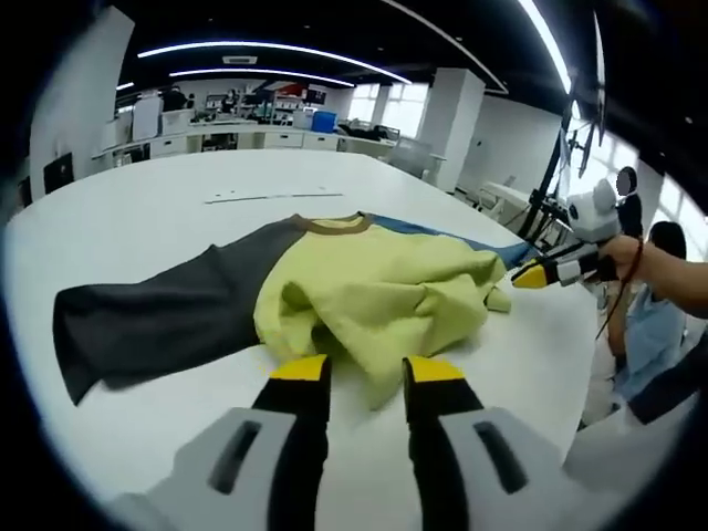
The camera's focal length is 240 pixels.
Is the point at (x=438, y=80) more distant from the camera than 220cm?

yes

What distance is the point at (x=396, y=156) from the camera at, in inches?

Roughly 108.9in from the viewpoint.

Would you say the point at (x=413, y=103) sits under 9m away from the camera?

yes

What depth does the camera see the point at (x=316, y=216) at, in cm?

Roughly 38.1cm from the viewpoint.

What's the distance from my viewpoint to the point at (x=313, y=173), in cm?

Depth: 61.3cm.

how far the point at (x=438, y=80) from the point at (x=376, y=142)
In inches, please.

roughly 95.9in

